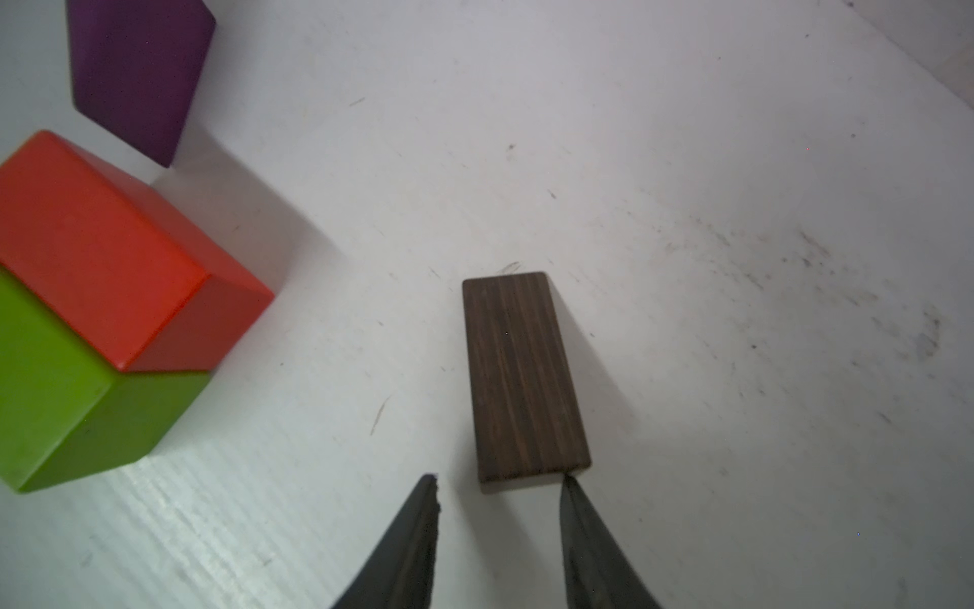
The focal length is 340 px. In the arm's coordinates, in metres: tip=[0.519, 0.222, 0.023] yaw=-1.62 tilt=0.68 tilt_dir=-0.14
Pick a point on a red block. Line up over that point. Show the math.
Red block: pixel (147, 288)
Spot straight below the gripper: (490, 483)
Offset right in the picture ≈ -0.086 m
Offset up in the picture ≈ 0.049 m
Picture right, in the arm's axes = (cos(yaw), sin(yaw)) = (cos(-1.62), sin(-1.62)) = (-0.049, -0.999)
Picture up, in the arm's axes = (-sin(yaw), cos(yaw)) = (0.999, -0.049)
Move = offset right × picture right + offset up × picture up = -0.086 × (-0.049, -0.999) + 0.049 × (0.999, -0.049) = (0.053, 0.084) m
Target = tip + move = (0.519, 0.222) + (0.053, 0.084) = (0.572, 0.306) m
Distance to move = √(0.053² + 0.084²) = 0.099 m
Lined up before the move (within 0.02 m)? 0.099 ≥ 0.02, so no
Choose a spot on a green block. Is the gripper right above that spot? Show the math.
Green block: pixel (86, 417)
Spot straight below the gripper: (490, 483)
Offset right in the picture ≈ -0.095 m
Offset up in the picture ≈ 0.021 m
Picture right, in the arm's axes = (cos(yaw), sin(yaw)) = (cos(-1.62), sin(-1.62)) = (-0.049, -0.999)
Picture up, in the arm's axes = (-sin(yaw), cos(yaw)) = (0.999, -0.049)
Move = offset right × picture right + offset up × picture up = -0.095 × (-0.049, -0.999) + 0.021 × (0.999, -0.049) = (0.026, 0.094) m
Target = tip + move = (0.519, 0.222) + (0.026, 0.094) = (0.545, 0.316) m
Distance to move = √(0.026² + 0.094²) = 0.098 m
Lined up (within 0.02 m)? 0.098 ≥ 0.02, so no
